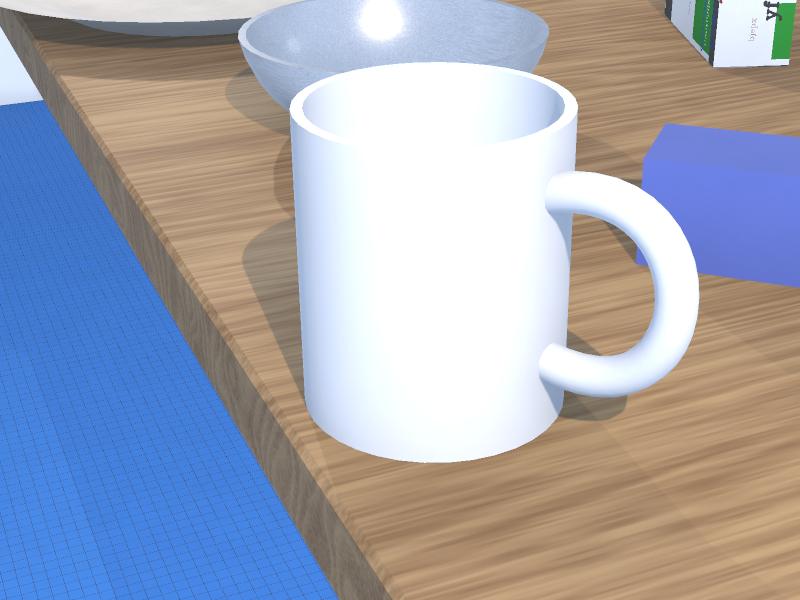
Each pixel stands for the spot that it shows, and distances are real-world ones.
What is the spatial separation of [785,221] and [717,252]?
0.076 feet

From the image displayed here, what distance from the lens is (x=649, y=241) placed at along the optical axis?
29.1cm

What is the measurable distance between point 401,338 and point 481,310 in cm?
2.0

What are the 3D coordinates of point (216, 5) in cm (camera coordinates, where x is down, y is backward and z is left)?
(-15.8, -71.1, 9.9)

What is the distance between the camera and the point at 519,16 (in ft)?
1.811

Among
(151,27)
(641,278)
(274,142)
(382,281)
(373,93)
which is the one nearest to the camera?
(382,281)

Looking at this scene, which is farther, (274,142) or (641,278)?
(274,142)

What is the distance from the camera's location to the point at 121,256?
2.643 metres

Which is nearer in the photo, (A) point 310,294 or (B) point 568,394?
(A) point 310,294

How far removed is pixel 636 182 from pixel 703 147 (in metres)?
0.072

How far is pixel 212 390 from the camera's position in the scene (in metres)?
2.167

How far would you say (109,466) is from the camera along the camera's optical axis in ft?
6.469

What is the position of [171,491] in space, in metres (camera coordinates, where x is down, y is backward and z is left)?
(0.277, -1.912, 0.330)

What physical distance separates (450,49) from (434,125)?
233mm

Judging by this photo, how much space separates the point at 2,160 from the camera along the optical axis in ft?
10.310

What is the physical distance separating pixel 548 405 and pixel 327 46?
0.940 feet

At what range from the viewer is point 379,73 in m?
0.343

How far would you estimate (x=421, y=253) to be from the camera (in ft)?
0.976

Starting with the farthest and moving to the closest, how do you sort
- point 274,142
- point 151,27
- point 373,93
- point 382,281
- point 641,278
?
point 151,27 > point 274,142 > point 641,278 > point 373,93 > point 382,281

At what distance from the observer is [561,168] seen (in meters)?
0.305

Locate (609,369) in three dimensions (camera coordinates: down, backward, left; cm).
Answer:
(1.6, -31.2, -4.9)

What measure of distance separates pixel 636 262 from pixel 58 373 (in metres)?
1.921

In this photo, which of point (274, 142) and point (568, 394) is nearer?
point (568, 394)
